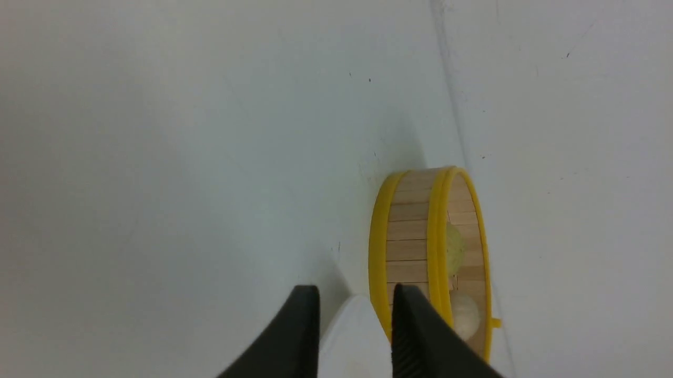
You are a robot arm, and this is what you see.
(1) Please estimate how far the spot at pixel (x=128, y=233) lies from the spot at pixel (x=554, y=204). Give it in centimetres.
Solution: 81.7 centimetres
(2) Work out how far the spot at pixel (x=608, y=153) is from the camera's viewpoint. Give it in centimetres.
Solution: 77.4 centimetres
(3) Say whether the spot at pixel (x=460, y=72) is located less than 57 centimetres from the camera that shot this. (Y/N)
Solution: N
